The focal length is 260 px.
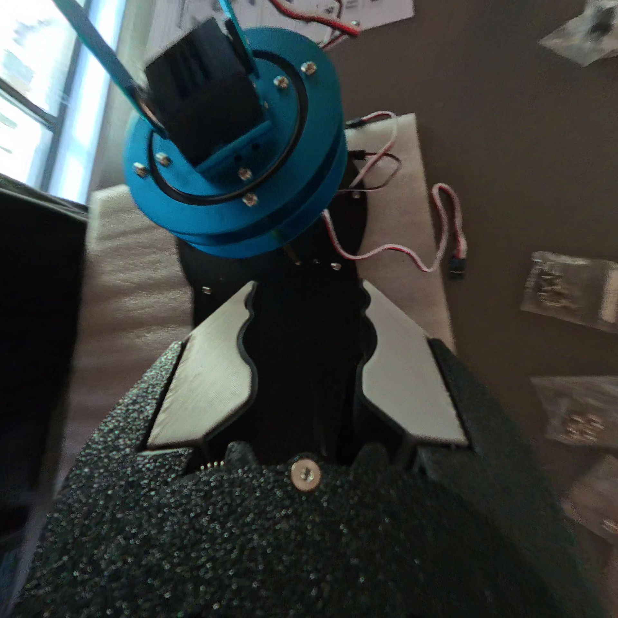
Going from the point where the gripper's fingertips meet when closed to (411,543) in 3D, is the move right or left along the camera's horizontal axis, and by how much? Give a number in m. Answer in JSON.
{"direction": "right", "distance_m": 0.018}

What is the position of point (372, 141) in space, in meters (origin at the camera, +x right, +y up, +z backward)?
(0.050, 0.132, -0.204)

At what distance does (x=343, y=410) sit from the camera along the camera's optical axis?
0.532ft

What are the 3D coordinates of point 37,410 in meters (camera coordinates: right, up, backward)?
(-0.234, -0.087, -0.224)

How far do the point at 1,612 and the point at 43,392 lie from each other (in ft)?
0.566

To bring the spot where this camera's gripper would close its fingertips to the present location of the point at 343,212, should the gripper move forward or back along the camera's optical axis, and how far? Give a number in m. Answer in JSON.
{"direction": "forward", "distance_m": 0.036}

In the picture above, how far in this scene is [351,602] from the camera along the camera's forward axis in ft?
0.123

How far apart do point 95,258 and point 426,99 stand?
32.5cm

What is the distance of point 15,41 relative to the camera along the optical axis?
1.549 meters

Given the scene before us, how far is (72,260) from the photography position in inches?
9.94

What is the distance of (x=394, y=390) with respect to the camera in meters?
0.073

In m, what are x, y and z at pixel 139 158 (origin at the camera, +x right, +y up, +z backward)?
(-0.092, 0.081, -0.140)

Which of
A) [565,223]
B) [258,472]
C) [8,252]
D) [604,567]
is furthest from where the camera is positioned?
[8,252]

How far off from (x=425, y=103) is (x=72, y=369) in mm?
374

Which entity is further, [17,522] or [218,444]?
[17,522]

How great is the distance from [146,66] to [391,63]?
0.201m

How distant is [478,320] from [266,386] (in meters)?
0.144

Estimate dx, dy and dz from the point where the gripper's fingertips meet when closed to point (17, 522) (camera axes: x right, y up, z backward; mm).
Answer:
(-241, -192, -63)

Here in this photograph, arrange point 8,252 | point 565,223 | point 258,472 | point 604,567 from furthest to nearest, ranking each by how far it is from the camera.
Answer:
point 8,252 > point 565,223 > point 604,567 > point 258,472

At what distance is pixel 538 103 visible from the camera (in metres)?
0.182

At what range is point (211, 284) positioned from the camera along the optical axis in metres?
0.204

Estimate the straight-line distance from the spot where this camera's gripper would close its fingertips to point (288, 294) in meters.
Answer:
0.037

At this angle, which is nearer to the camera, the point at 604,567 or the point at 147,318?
the point at 604,567

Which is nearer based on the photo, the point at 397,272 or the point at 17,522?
the point at 397,272

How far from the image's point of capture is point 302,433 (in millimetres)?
166

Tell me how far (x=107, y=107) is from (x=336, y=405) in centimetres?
44.4

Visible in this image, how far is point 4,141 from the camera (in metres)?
1.511
